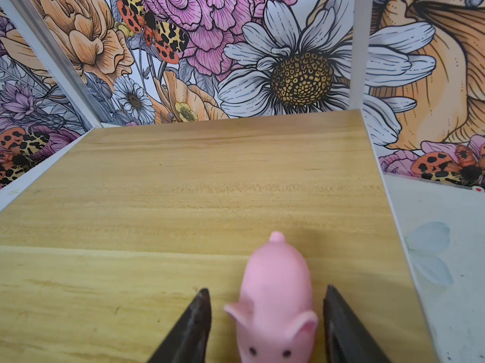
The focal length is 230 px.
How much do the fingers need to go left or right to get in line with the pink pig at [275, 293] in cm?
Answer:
0.4 centimetres right
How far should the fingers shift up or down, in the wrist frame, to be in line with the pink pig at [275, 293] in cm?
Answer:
1.2 centimetres up
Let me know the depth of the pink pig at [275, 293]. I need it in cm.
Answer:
8.4 centimetres
